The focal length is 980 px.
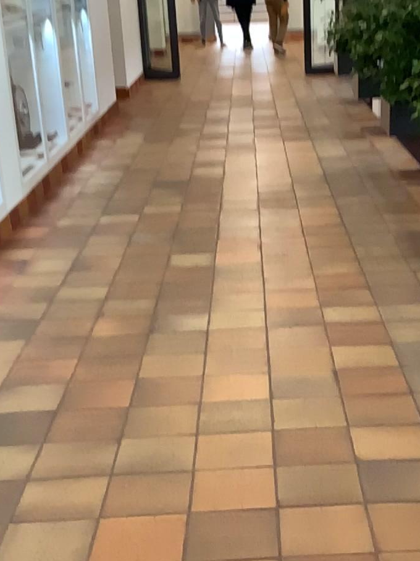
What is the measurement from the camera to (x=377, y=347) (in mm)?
3905

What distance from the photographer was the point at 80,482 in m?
3.01

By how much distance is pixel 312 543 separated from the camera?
2.61 meters

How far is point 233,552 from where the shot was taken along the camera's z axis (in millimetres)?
2593

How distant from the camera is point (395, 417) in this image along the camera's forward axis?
3293 mm

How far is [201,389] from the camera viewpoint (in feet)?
11.9
